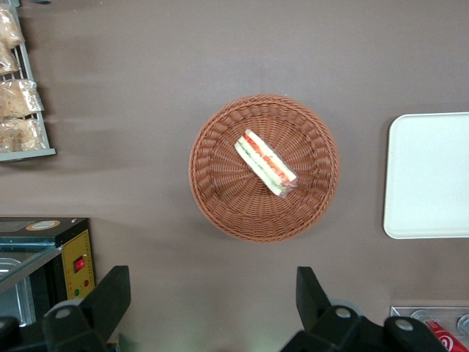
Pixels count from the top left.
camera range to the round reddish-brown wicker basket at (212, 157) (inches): 23.5
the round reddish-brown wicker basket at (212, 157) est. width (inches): 11.5
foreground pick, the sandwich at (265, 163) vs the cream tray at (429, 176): sandwich
